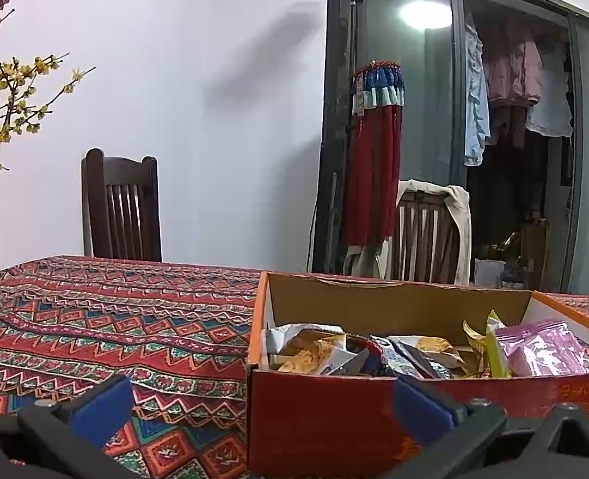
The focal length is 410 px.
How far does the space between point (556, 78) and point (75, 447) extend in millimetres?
3457

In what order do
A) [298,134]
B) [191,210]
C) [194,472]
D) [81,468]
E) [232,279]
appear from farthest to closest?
[298,134], [191,210], [232,279], [194,472], [81,468]

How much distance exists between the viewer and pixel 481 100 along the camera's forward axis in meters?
2.510

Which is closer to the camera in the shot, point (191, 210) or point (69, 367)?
point (69, 367)

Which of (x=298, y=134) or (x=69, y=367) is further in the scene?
(x=298, y=134)

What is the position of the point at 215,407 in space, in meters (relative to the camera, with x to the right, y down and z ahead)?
(-0.056, 0.120, 0.272)

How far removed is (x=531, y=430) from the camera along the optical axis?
0.276 ft

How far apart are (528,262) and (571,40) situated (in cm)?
226.7

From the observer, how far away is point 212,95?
1.920 m

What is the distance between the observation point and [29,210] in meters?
0.642

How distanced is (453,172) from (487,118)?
0.864 meters

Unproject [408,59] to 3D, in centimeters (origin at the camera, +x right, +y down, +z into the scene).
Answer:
(65.1, -102.3, 208.0)

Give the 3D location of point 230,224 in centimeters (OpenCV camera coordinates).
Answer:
(-31.4, -7.4, 199.5)

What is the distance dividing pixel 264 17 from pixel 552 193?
3.187 metres

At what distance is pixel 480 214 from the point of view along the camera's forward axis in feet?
11.655

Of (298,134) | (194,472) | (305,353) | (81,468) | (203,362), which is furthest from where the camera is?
(298,134)

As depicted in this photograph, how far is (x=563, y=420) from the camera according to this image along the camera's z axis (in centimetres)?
8.3

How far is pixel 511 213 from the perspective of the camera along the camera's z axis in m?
3.576

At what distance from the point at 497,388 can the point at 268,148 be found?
1868 millimetres

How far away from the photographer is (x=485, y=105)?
2569 mm

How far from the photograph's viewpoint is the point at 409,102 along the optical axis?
83.16 inches

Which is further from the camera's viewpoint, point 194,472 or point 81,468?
point 194,472

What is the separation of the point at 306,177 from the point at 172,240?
763 mm
